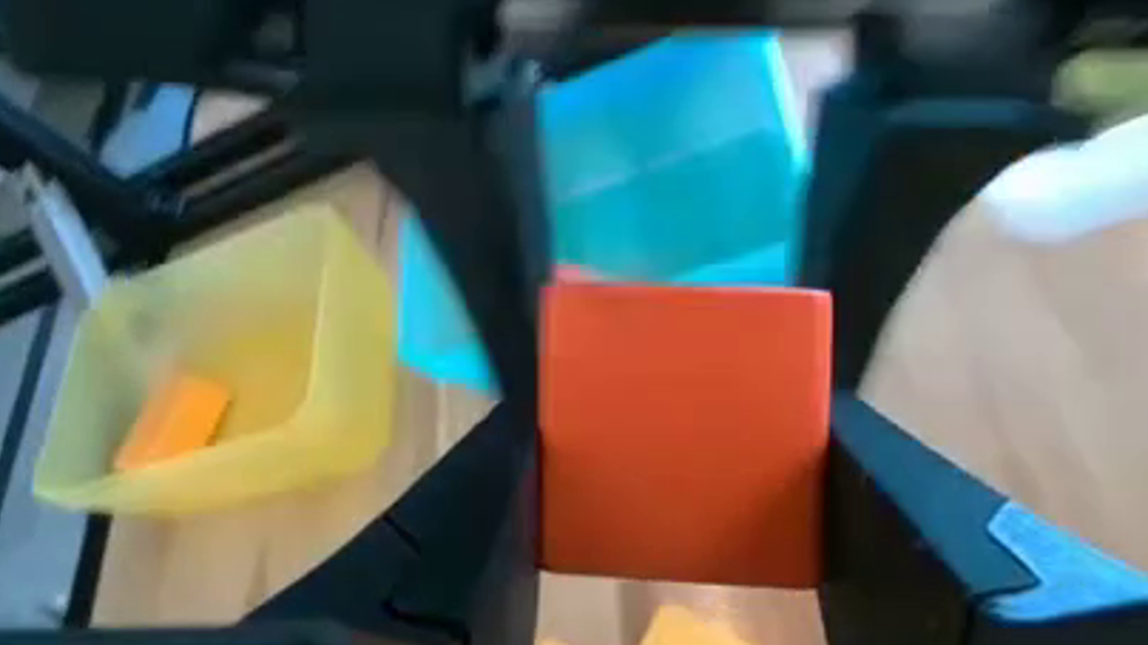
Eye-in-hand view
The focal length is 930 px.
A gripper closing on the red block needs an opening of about three centimetres.
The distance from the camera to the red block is ten centimetres.
